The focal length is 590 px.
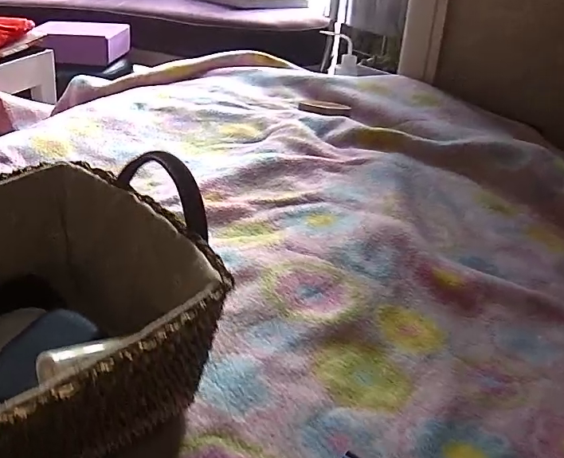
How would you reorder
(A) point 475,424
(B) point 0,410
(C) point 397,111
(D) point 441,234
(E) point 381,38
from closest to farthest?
(B) point 0,410 → (A) point 475,424 → (D) point 441,234 → (C) point 397,111 → (E) point 381,38

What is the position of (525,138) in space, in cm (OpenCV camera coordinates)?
(36.3, -14.1, 82.5)

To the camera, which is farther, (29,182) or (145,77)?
(145,77)

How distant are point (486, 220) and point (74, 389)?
1.562 ft

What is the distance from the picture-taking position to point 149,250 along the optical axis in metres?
0.338

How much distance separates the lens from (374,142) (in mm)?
725

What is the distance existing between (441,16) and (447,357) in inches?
26.82

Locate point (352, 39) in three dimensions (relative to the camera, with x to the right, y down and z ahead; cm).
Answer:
(16.9, -42.4, 128.9)

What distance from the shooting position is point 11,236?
14.27 inches

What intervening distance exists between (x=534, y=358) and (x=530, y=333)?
0.091 ft

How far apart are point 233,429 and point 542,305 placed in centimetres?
28.8

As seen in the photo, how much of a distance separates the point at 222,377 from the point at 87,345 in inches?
4.00

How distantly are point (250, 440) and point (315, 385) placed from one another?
0.062 m

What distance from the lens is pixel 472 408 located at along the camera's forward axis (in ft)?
1.197

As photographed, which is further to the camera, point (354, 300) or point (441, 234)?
point (441, 234)

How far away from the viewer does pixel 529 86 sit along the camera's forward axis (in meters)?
0.884

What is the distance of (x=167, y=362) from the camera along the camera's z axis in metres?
0.276

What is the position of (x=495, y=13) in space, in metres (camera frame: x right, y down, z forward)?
(0.351, -0.346, 0.867)

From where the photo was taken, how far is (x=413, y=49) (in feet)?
3.125

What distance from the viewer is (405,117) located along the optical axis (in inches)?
31.25

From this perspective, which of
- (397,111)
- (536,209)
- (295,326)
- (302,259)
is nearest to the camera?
(295,326)

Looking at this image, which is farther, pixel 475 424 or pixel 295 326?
pixel 295 326

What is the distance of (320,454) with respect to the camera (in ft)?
1.058
